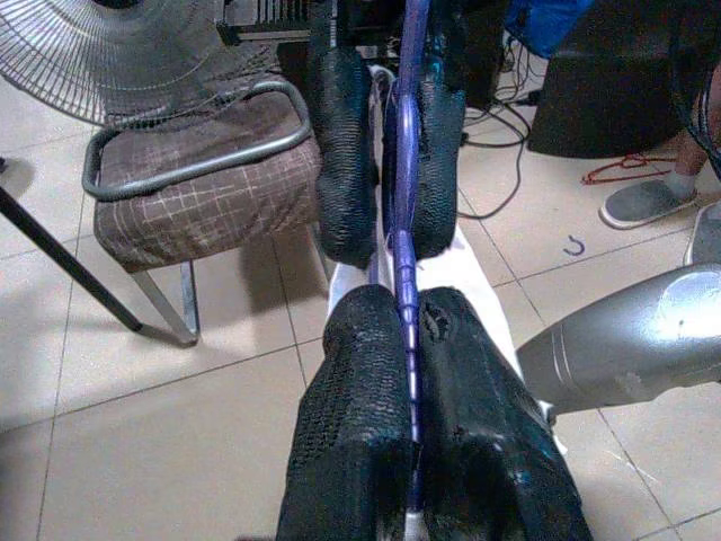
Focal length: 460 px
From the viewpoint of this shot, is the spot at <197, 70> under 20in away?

No.

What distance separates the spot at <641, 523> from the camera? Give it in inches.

Approx. 33.4in.

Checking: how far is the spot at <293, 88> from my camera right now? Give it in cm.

Approx. 99.2cm.

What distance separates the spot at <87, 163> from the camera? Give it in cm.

Approx. 86.6cm.

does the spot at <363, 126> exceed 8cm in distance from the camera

Yes.

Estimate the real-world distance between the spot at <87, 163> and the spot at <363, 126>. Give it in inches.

Approx. 36.8in.

